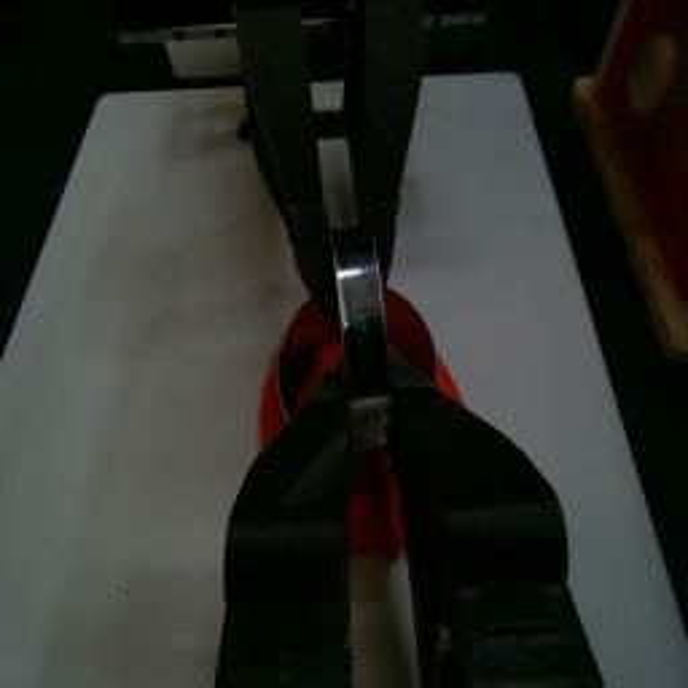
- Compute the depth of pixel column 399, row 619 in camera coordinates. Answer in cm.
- 14.2 cm
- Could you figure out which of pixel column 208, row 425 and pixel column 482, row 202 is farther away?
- pixel column 482, row 202
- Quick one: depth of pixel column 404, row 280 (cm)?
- 19.9 cm
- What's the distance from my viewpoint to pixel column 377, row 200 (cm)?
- 13.0 cm
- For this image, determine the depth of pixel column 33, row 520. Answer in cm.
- 16.2 cm
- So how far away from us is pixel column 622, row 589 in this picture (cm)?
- 14.2 cm
